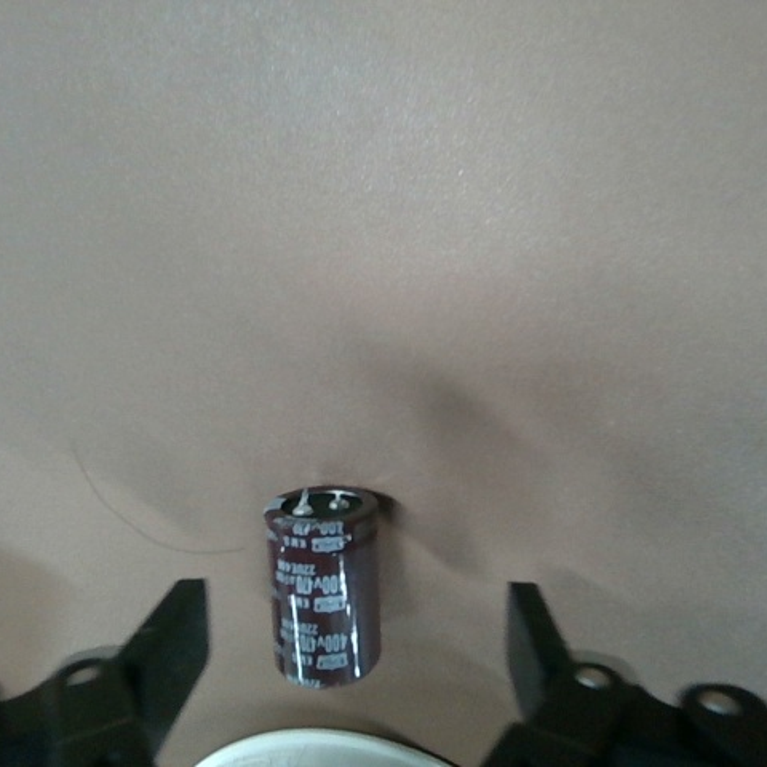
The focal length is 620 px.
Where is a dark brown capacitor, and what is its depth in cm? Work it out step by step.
Position in the image: (320, 534)
Endpoints: (321, 486), (324, 687)
Size in the image = √((324 - 321)² + (687 - 486)²) = 201 px
Real size ≈ 5.1 cm
Depth = focal length · real size / size in the image = 620 · 5.1 / 201 = 15.7 cm
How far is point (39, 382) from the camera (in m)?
0.195
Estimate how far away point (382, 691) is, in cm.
18.9
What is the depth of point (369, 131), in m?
0.158
